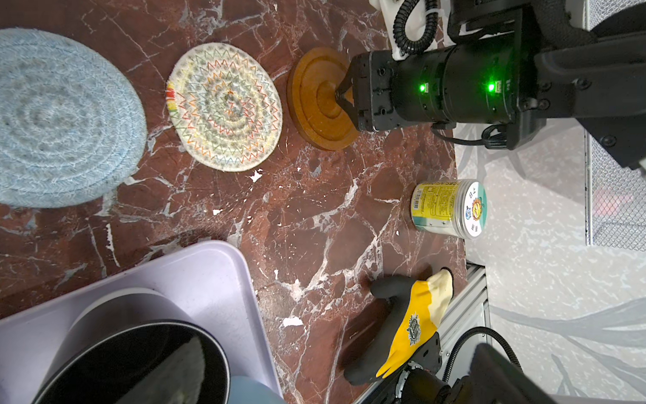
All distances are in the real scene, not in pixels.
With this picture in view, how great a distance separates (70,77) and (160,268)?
0.142 meters

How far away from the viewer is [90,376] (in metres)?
0.210

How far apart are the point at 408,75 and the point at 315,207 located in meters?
0.168

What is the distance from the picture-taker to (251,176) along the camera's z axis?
29.1cm

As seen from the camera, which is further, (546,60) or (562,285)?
(562,285)

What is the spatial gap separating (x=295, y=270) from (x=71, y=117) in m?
0.226

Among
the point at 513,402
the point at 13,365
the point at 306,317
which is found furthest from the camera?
the point at 306,317

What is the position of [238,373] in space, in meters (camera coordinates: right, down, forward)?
(-0.082, 0.156, 0.287)

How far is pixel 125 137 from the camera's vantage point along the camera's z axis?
0.221 meters

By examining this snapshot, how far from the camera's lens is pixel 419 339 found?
423 mm

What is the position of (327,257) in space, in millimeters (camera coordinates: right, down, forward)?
(6, 64, 355)

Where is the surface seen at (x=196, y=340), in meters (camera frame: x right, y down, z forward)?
(-0.041, 0.042, 0.096)

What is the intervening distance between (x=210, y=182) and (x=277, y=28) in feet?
0.545

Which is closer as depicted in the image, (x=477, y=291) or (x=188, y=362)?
(x=188, y=362)

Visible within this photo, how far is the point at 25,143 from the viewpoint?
0.191m

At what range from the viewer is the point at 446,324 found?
53.2 centimetres

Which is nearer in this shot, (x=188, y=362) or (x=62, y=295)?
(x=188, y=362)

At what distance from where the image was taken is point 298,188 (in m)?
0.324

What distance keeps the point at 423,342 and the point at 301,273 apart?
0.776 ft

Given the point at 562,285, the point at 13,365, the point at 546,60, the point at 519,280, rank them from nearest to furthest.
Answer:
the point at 546,60 < the point at 13,365 < the point at 562,285 < the point at 519,280

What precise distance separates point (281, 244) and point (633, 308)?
23.07 inches

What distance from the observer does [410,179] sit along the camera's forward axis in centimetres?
45.1

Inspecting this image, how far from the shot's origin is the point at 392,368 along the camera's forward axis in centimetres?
39.4
